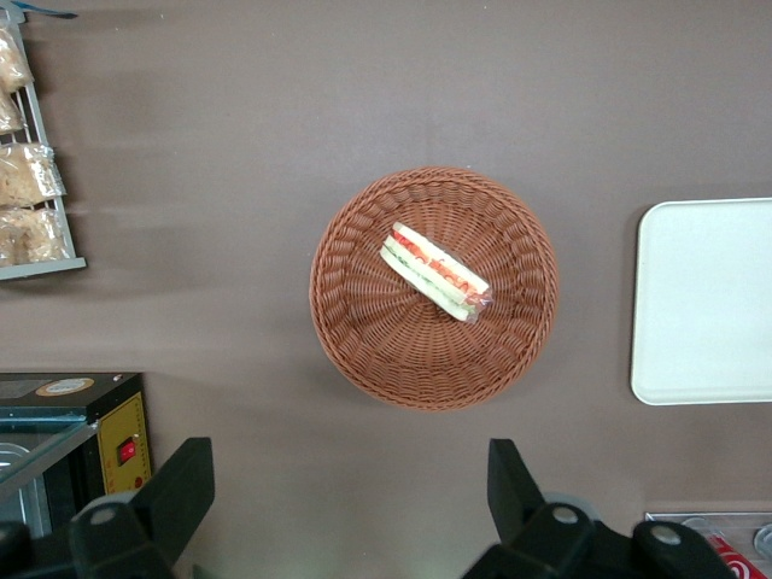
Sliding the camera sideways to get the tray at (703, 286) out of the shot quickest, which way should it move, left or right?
Left

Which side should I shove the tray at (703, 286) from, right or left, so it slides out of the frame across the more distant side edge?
Right

